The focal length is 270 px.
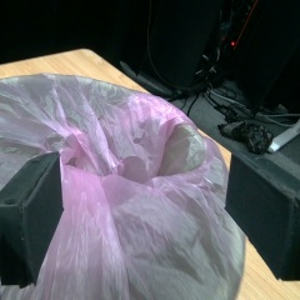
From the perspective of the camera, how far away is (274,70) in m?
1.62

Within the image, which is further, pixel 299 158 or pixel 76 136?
pixel 299 158

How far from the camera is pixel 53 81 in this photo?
0.694ft

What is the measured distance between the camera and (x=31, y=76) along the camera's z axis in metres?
0.21

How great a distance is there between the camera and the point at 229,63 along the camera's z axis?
2099 millimetres

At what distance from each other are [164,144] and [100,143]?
1.98 inches

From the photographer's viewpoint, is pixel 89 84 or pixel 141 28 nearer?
pixel 89 84

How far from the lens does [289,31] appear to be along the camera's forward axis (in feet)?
4.97

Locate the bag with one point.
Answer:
(46,136)

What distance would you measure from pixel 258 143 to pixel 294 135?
38.1cm

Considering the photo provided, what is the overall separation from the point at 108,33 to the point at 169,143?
140.6 cm

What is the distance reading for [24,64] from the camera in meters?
0.59

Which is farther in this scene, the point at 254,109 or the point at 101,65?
the point at 254,109

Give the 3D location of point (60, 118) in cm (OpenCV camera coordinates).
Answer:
(-6.6, -2.4, 19.6)

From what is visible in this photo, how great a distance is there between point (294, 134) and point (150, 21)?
1153mm

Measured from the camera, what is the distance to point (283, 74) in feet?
5.29

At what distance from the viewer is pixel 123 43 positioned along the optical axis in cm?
162.1

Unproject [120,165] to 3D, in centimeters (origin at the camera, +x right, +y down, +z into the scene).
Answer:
(-2.2, 1.1, 19.5)
